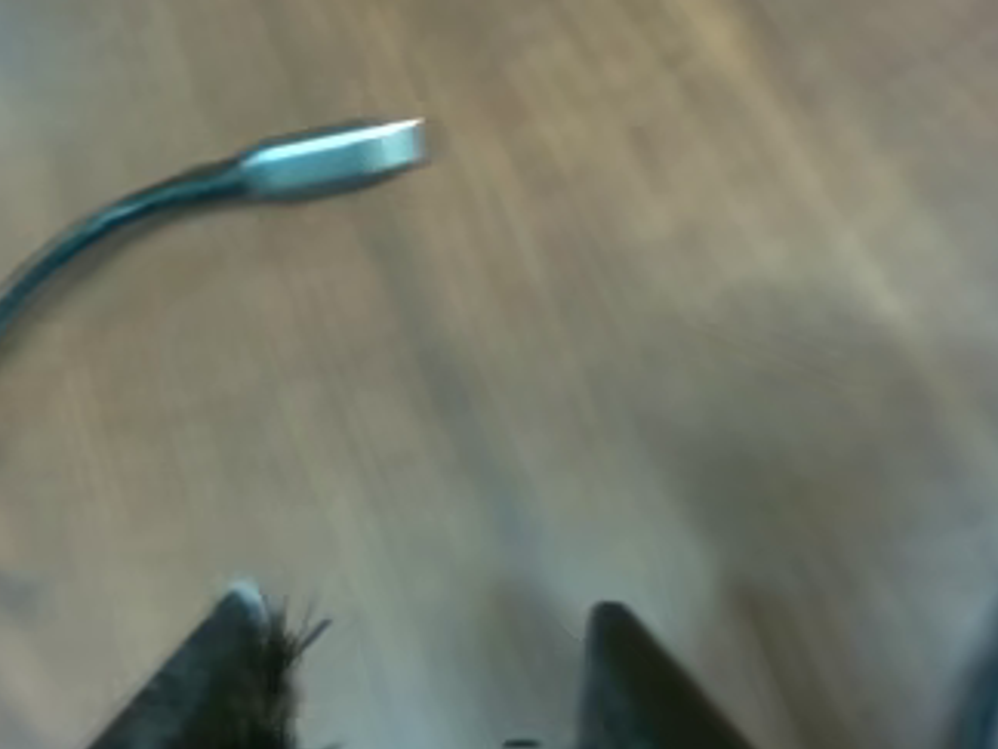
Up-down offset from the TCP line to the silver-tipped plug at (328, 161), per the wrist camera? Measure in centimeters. Moving 1.5cm up aligns it.
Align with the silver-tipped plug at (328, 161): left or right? Pretty sure it's left.
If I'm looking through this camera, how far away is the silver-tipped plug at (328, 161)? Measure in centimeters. Its depth is about 18.2cm.
